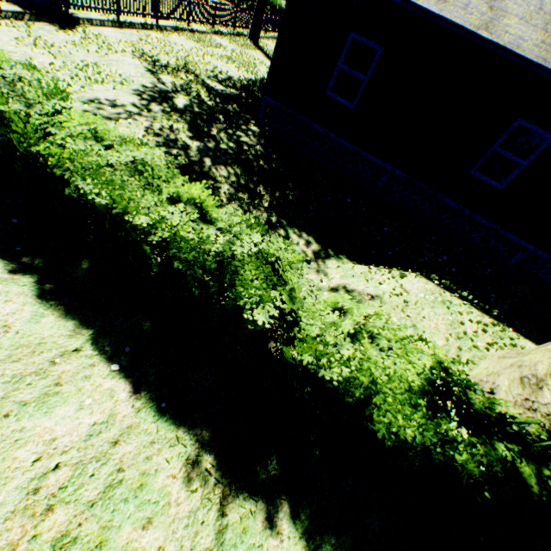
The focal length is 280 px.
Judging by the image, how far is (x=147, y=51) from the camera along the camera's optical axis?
11719 millimetres

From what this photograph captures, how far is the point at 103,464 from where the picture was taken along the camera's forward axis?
9.31ft

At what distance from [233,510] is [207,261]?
2.82 metres

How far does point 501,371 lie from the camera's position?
15.1ft

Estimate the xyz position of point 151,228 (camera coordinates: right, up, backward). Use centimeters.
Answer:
(-148, 56, -328)

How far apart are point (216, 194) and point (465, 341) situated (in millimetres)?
6376

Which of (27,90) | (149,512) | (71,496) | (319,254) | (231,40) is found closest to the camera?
(71,496)

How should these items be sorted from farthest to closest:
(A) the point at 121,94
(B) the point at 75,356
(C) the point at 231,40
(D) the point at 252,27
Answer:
(D) the point at 252,27, (C) the point at 231,40, (A) the point at 121,94, (B) the point at 75,356

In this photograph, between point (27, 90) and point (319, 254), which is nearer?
point (27, 90)

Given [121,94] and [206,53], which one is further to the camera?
[206,53]

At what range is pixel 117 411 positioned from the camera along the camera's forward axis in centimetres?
329

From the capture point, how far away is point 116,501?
2.67 meters

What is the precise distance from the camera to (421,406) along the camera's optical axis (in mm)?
2879

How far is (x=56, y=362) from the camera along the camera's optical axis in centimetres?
335

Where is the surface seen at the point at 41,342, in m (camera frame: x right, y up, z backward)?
(-2.90, -0.83, -3.41)

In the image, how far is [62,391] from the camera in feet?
10.5

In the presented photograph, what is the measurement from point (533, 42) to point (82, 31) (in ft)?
48.0

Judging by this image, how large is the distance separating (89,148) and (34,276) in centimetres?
202

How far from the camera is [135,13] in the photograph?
44.6 feet

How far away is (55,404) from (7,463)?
66 cm

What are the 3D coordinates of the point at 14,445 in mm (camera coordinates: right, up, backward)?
(-2429, -1580, -2561)

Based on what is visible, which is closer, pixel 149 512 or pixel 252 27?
pixel 149 512

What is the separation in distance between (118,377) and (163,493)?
56.5 inches
